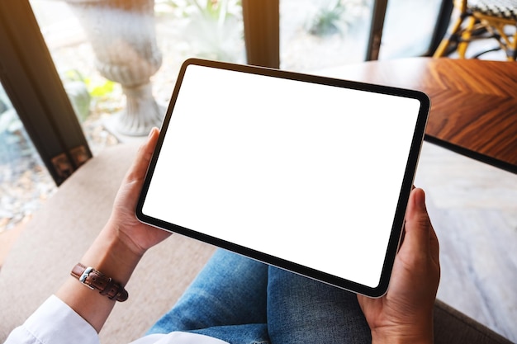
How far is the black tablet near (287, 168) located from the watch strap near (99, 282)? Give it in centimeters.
22.1
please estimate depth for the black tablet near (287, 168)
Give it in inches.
16.3
